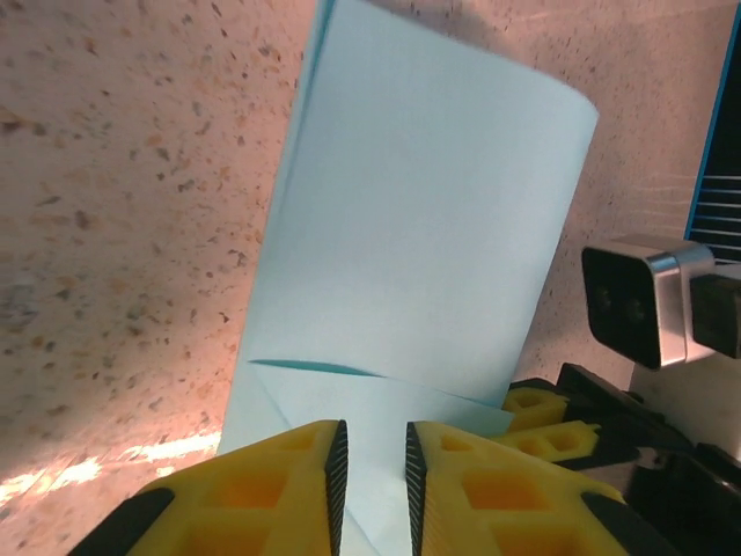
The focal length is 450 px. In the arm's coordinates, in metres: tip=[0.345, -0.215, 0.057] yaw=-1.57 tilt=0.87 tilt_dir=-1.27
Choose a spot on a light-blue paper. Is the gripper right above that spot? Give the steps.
Light-blue paper: at (431, 167)
Going straight down, the gripper lands at: (251, 375)
Error right in the image: about 0.061 m
Error up in the image: about 0.055 m
Image right, in the arm's axes = (cos(yaw), sin(yaw)) = (cos(-1.57), sin(-1.57)) = (0.001, -1.000)
Image up, in the arm's axes = (-sin(yaw), cos(yaw)) = (1.000, 0.001)
Move = error right * image right + error up * image up = 0.061 * (0.001, -1.000) + 0.055 * (1.000, 0.001) = (0.055, -0.061) m
Goal = tip + move = (0.345, -0.215) + (0.055, -0.061) = (0.400, -0.276) m
Length of the move = sqrt(0.055^2 + (-0.061)^2) = 0.082 m
Lined up (within 0.02 m)? 0.082 >= 0.02, so no
